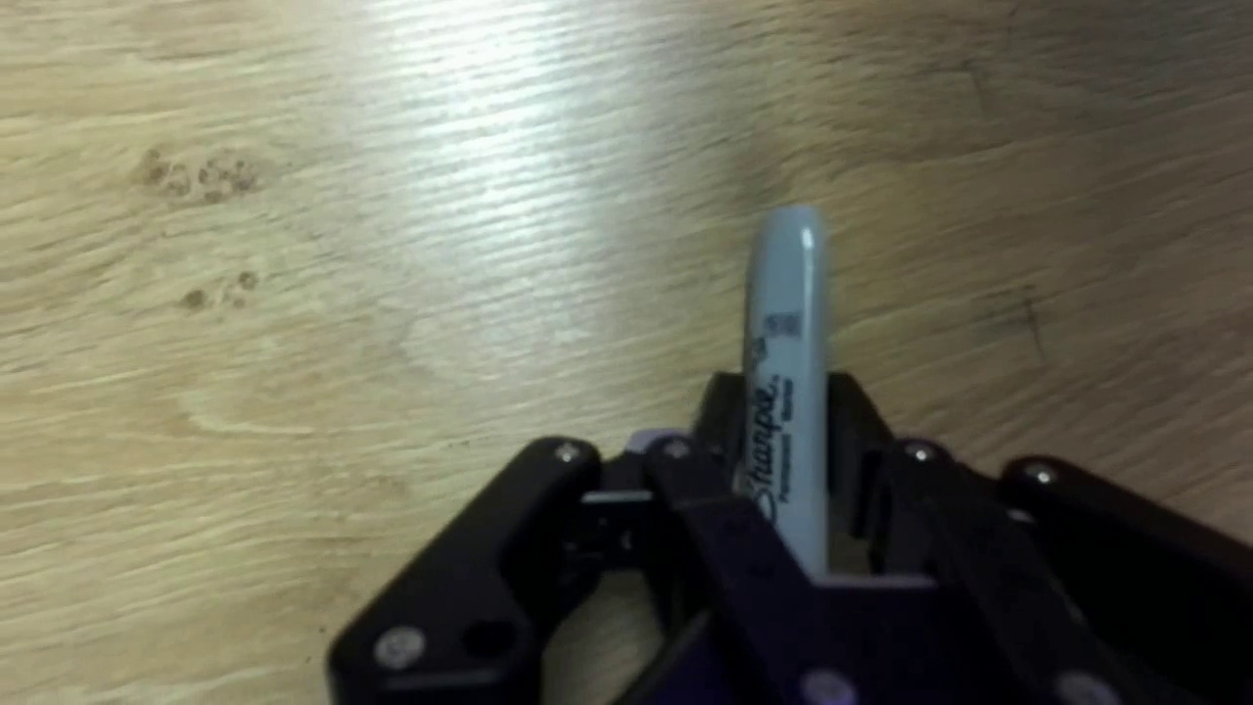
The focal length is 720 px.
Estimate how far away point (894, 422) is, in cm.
14.6
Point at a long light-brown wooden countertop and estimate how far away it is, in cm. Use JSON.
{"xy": [294, 441], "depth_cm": 16.0}
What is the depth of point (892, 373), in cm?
17.8
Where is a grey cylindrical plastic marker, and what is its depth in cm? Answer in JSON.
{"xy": [793, 382], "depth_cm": 15.4}
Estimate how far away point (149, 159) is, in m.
0.163
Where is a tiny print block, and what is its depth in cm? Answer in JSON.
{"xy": [783, 324], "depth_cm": 15.6}
